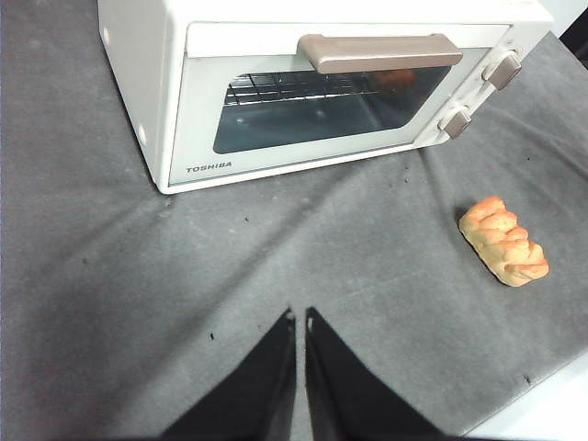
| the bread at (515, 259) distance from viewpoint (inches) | 17.7 |
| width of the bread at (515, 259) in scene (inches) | 2.2 |
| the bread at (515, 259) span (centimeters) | 10.2 |
